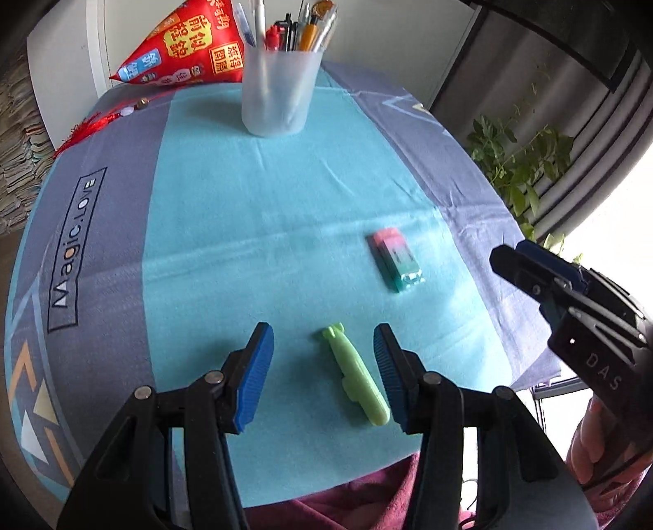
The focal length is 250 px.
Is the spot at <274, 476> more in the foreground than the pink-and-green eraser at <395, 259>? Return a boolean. True
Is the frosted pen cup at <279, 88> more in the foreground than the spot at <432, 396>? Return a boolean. False
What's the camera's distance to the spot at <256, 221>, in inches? 6.9 inches.
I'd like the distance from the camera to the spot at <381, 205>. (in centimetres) 21.0 centimetres.
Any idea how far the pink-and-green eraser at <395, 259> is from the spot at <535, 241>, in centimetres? 60.4 centimetres.
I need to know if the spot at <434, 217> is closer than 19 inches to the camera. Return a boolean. True
